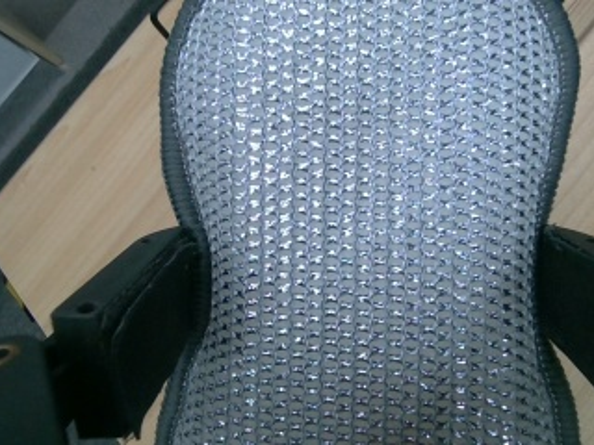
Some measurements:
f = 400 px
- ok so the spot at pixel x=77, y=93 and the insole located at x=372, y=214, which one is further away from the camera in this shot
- the spot at pixel x=77, y=93
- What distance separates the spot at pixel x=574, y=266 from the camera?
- 0.073 m
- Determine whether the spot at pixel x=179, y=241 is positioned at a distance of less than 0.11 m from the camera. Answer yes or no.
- yes
